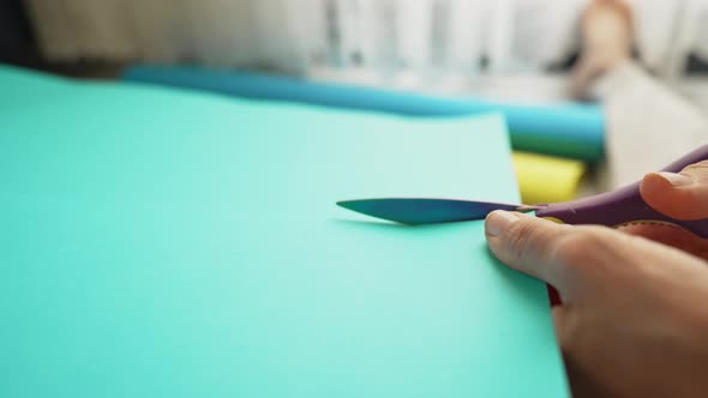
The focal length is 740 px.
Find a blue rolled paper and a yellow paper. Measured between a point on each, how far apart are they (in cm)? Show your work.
Blue rolled paper: pixel (522, 119), depth ≈ 69.6 cm
Yellow paper: pixel (547, 178), depth ≈ 62.8 cm
Difference in the image plane ≈ 5.7 cm
Depth difference = 69.6 - 62.8 = 6.8 cm
Straight-line distance = sqrt(difference in the image plane^2 + depth difference^2) = sqrt(5.7^2 + 6.8^2) = 8.9 cm
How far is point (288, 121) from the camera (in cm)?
61.1
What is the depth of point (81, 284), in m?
0.44
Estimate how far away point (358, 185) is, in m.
0.52
